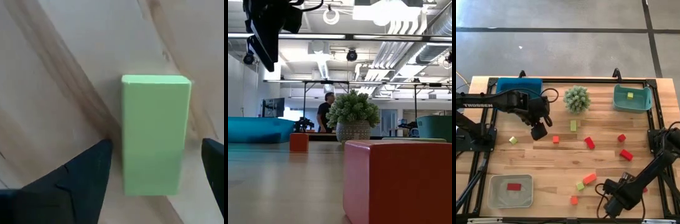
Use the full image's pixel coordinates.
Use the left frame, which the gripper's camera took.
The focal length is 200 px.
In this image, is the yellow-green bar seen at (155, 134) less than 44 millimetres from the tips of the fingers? yep
